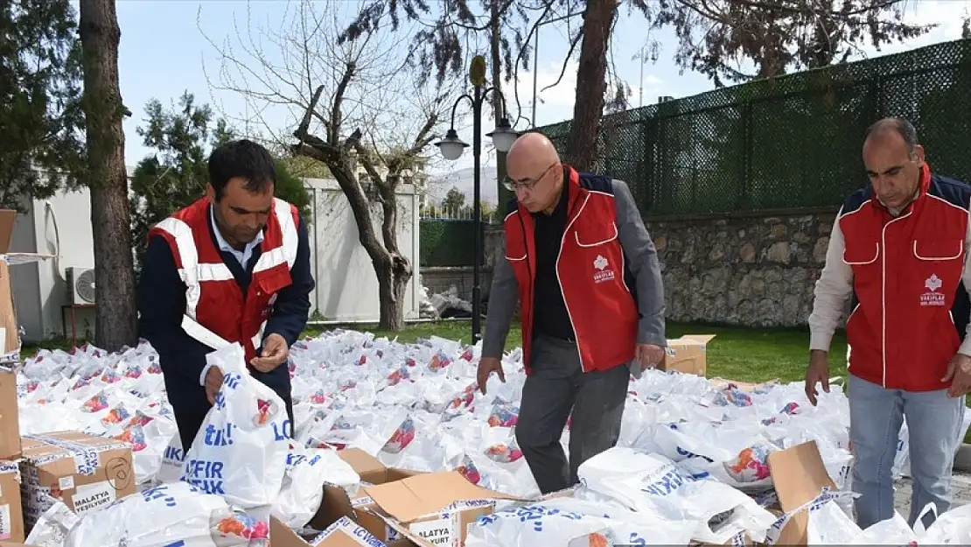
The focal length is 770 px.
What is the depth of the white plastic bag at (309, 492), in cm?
248.8
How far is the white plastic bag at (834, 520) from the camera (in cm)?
181.2
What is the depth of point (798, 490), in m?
2.212
